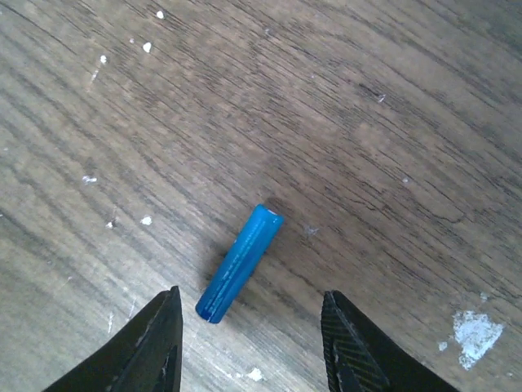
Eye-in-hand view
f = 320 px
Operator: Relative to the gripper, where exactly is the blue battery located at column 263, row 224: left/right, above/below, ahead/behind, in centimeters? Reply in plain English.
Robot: For the jaws to reach the blue battery, they need to travel 0.0cm left, 1.9cm up and 1.9cm forward.
